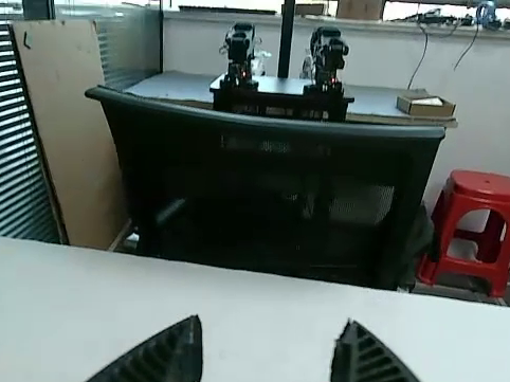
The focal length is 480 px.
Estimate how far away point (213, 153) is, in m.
0.624
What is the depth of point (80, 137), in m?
1.322
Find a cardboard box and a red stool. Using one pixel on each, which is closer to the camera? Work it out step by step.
Cardboard box: pixel (413, 103), depth ≈ 151.0 cm
Red stool: pixel (469, 191), depth ≈ 176.1 cm
Compare the depths: 151.0 < 176.1
Answer: cardboard box
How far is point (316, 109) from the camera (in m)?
1.228
